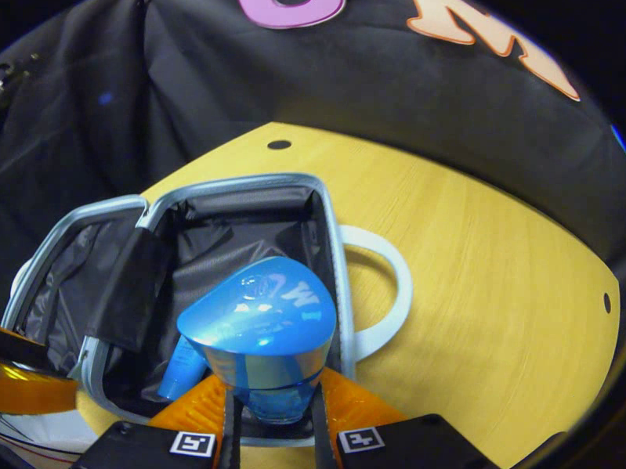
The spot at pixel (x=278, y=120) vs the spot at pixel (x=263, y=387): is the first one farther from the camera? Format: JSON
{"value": true}

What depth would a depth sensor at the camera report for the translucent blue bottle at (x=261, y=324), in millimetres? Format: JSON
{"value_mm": 64}

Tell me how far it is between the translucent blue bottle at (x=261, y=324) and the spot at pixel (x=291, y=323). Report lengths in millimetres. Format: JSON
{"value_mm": 9}

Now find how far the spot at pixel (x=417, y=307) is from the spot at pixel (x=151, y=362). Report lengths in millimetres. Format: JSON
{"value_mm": 302}

